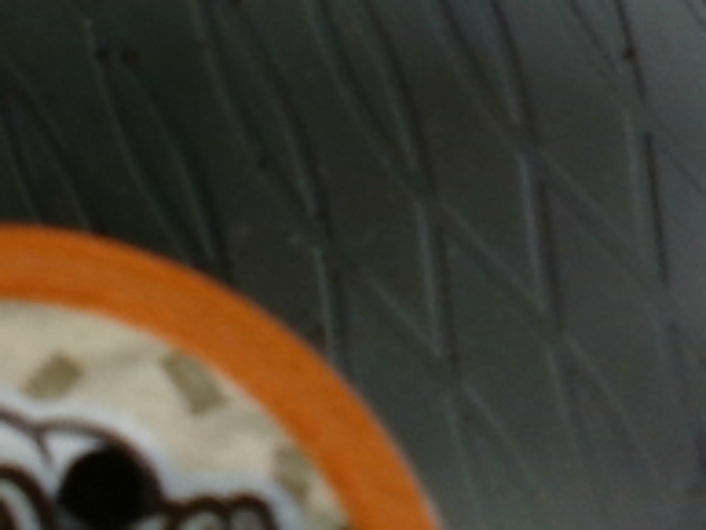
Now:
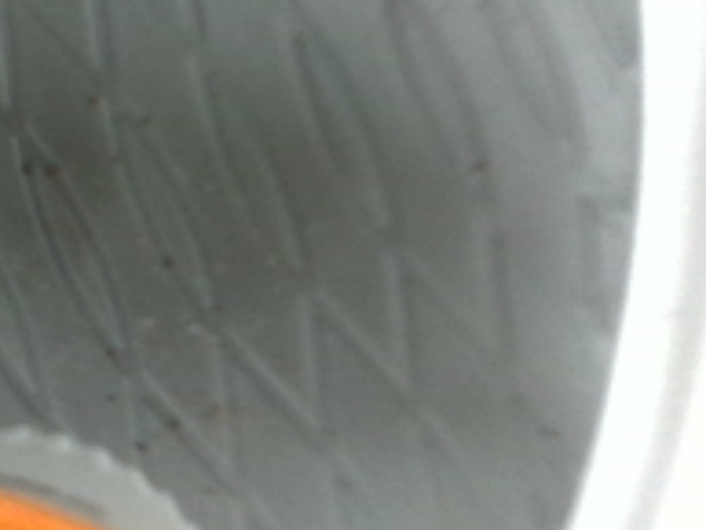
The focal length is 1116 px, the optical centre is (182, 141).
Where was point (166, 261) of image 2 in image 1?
[261, 161]
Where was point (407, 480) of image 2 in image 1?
[544, 420]
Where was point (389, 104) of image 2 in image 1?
out of view
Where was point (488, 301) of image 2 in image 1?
[637, 209]
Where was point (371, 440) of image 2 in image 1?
[500, 372]
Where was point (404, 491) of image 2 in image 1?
[540, 433]
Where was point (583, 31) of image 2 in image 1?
out of view
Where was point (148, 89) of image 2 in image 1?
out of view
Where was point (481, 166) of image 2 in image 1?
[627, 51]
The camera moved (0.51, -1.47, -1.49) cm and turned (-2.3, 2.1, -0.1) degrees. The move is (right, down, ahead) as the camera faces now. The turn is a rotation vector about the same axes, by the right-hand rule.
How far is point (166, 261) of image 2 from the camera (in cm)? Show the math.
Same point in image 1: (261, 161)
Lens distortion: small
Without the rotation = (261, 161) rotated by (2.3, -2.1, 0.1) degrees = (220, 116)
Disparity in y = 116 - 261 = -145 px
Pixels from centre = 116 - 141 = -25 px
Depth = (focal length · move down - pixels from centre · move ahead) / disparity = (1116 · (-1.47) - (-25) · (-1.49)) / (-145) = (-1640.52 - 37.25) / (-145) = -1677.77 / (-145) = 11.6 cm
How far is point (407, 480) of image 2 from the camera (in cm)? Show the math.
Same point in image 1: (544, 420)
Lens distortion: small
Without the rotation = (544, 420) rotated by (2.3, -2.1, 0.1) degrees = (496, 371)
Disparity in y = 371 - 480 = -109 px
Pixels from centre = 371 - 141 = 230 px
Depth = (focal length · move down - pixels from centre · move ahead) / disparity = (1116 · (-1.47) - 230 · (-1.49)) / (-109) = (-1640.52 - (-342.7)) / (-109) = -1297.82 / (-109) = 11.9 cm
